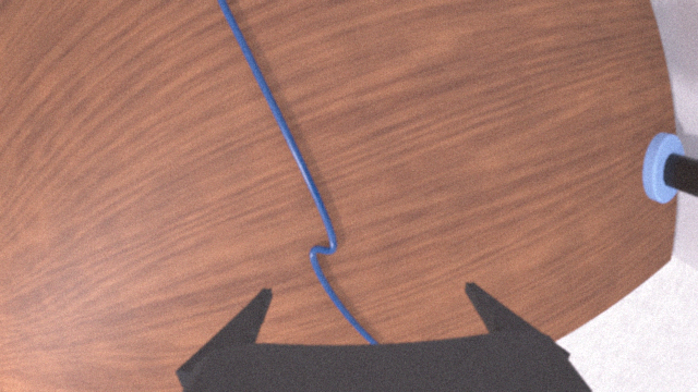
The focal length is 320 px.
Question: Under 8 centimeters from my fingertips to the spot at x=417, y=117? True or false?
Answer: False.

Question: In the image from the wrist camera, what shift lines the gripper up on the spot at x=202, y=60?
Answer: 13.4 centimeters left, 13.5 centimeters up.

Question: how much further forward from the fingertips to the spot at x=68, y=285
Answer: Roughly 11.6 centimeters.

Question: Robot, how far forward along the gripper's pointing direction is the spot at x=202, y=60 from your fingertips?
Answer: Roughly 12.3 centimeters.

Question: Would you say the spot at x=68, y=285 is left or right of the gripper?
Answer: Left.

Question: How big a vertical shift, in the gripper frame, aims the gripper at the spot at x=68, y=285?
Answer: 10.3 centimeters down.

